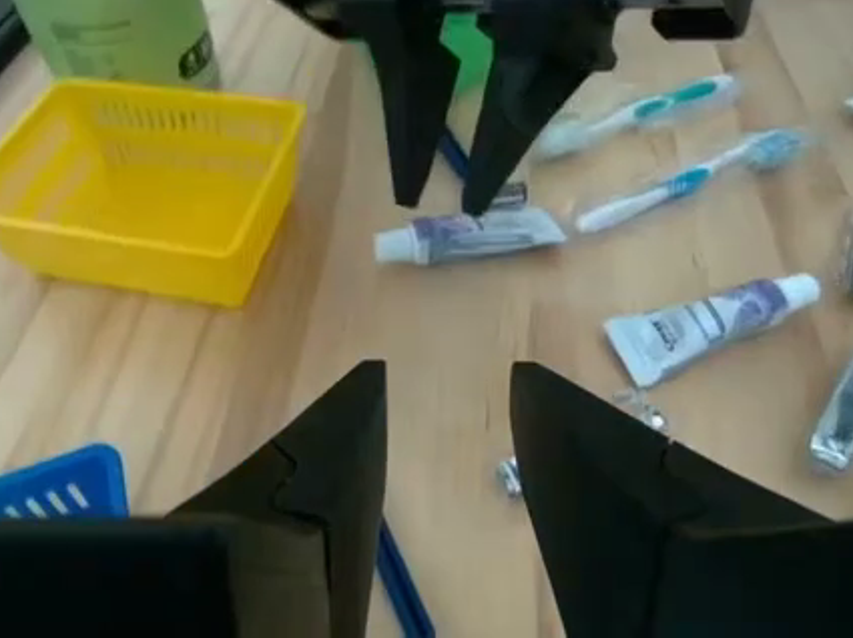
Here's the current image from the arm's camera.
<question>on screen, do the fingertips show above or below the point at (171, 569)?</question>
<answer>Above.</answer>
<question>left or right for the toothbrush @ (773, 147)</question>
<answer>Right.</answer>
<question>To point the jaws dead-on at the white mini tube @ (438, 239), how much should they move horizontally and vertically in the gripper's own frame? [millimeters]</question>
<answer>12 millimeters right and 38 millimeters down.</answer>
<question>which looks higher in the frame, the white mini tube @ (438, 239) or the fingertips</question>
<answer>The white mini tube @ (438, 239).</answer>
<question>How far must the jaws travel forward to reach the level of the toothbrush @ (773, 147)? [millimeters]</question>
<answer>About 309 millimeters.</answer>
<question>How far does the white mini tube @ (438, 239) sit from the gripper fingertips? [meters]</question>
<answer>About 0.229 meters.</answer>
